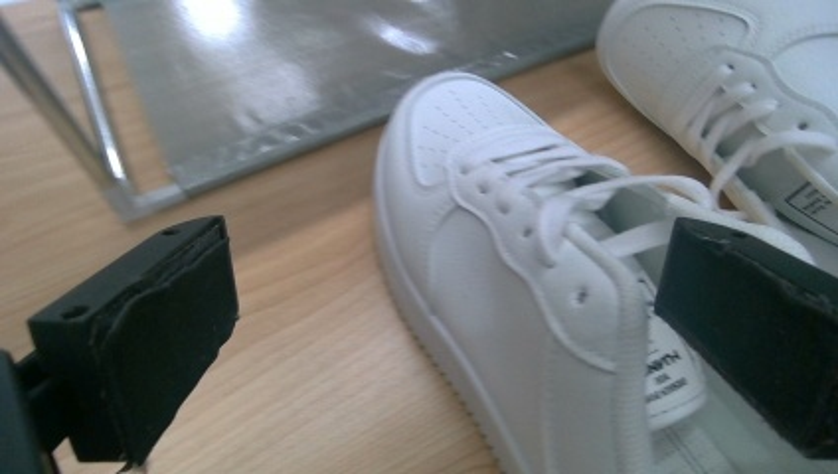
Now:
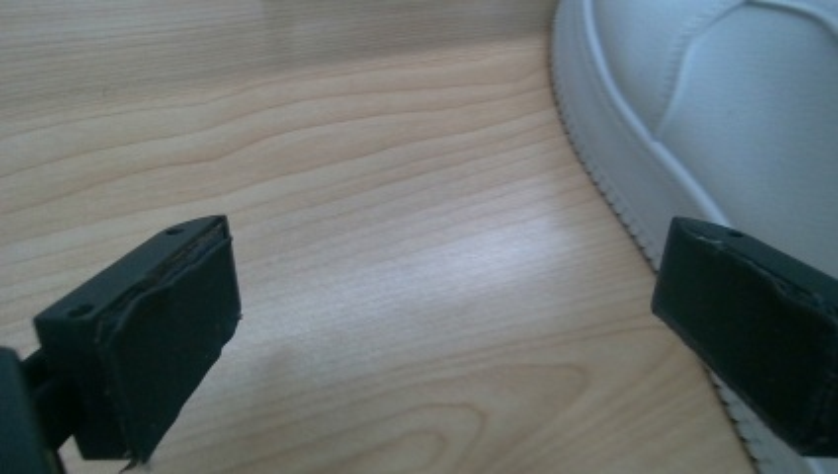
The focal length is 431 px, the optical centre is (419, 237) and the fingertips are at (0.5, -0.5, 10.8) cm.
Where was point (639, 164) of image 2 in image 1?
[430, 331]
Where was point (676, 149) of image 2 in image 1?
[445, 322]
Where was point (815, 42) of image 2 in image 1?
[490, 244]
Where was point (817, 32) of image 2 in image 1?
[489, 236]
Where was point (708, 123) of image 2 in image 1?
[455, 304]
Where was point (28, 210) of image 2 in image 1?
out of view
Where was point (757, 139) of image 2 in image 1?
[482, 319]
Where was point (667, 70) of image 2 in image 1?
[422, 259]
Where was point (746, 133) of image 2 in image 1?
[475, 314]
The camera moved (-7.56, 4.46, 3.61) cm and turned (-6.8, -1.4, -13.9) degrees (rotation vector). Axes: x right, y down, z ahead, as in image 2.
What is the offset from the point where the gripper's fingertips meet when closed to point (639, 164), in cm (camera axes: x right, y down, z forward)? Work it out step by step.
In image 1: (430, 331)
Lens distortion: small
Corrected for the turn = (430, 331) rotated by (6.8, 1.4, 13.9) degrees = (424, 280)
Shift in x = 424 - 639 = -215 px
Pixels from centre = 424 - 419 = 5 px
Depth = (focal length · move right - pixels from centre · move ahead) / shift = (431 · (-7.56) - 5 · 3.61) / (-215) = (-3258.36 - 18.05) / (-215) = -3276.41 / (-215) = 15.2 cm
Right of the camera = (x - centre x) · depth / focal length = (639 - 419) · 15.2 / 431 = 7.8 cm
Down from the camera = (y - centre y) · depth / focal length = (164 - 237) · 15.2 / 431 = -2.6 cm
From the fingertips = (right, down, depth) - fingertips = (7.8, -2.6, 15.2) - (0.5, -0.5, 10.8) = (7.3, -2.1, 4.4) cm
Would closing now pinch that exact spot? no
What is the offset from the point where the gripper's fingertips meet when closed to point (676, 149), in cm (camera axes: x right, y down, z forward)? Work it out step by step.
In image 1: (445, 322)
Lens distortion: small
Corrected for the turn = (445, 322) rotated by (6.8, 1.4, 13.9) degrees = (440, 275)
Shift in x = 440 - 676 = -236 px
Pixels from centre = 440 - 419 = 21 px
Depth = (focal length · move right - pixels from centre · move ahead) / shift = (431 · (-7.56) - 21 · 3.61) / (-236) = (-3258.36 - 75.81) / (-236) = -3334.17 / (-236) = 14.1 cm
Right of the camera = (x - centre x) · depth / focal length = (676 - 419) · 14.1 / 431 = 8.4 cm
Down from the camera = (y - centre y) · depth / focal length = (149 - 237) · 14.1 / 431 = -2.9 cm
From the fingertips = (right, down, depth) - fingertips = (8.4, -2.9, 14.1) - (0.5, -0.5, 10.8) = (7.9, -2.4, 3.3) cm
Would closing now pinch that exact spot? no
